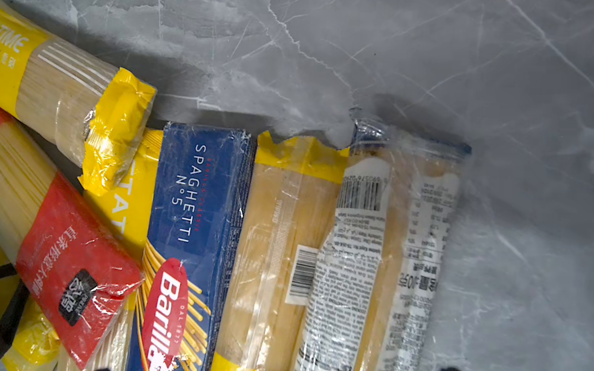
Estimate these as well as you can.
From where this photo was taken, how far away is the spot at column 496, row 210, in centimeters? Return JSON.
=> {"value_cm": 22.5}
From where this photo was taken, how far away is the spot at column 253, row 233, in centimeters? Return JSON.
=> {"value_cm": 22.6}
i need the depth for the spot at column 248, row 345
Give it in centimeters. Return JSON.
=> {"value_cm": 21.5}
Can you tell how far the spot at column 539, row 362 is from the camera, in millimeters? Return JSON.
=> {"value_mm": 213}
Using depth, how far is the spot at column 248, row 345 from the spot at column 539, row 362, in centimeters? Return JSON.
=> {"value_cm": 18.3}
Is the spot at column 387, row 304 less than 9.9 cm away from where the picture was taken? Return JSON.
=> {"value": false}
